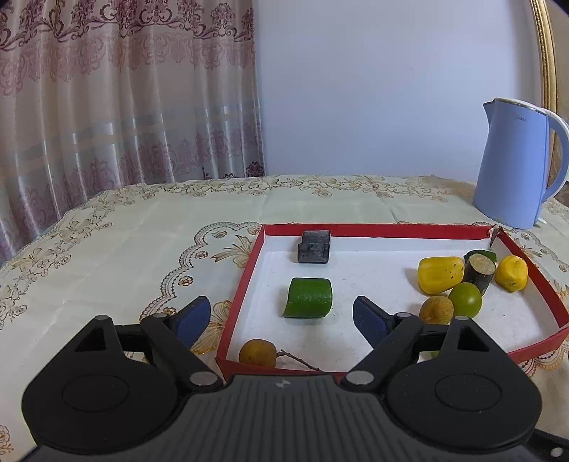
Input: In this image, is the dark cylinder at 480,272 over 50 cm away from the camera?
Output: Nope.
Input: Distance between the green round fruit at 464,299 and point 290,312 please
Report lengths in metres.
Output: 0.152 m.
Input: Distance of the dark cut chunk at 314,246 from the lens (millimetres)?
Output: 276 mm.
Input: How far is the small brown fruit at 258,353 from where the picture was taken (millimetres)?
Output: 166 mm.
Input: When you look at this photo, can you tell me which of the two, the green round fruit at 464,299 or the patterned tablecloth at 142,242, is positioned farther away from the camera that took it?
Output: The patterned tablecloth.
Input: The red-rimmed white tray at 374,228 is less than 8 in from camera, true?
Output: Nope.
